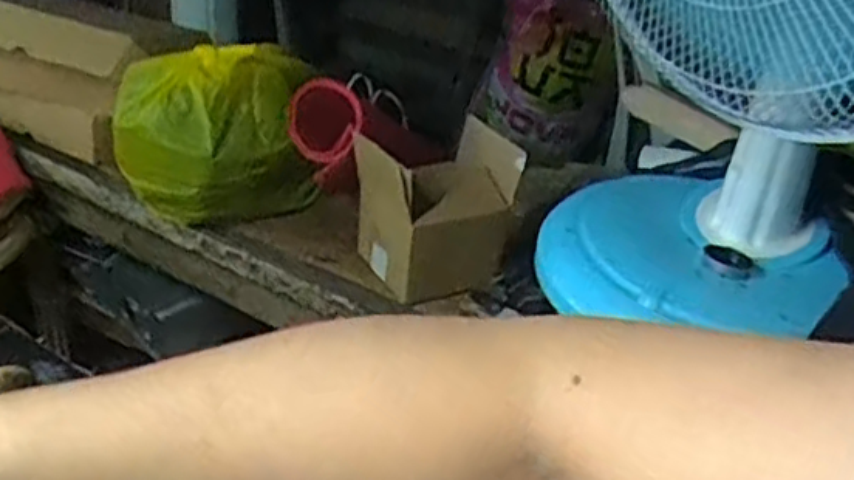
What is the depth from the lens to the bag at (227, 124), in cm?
110.6
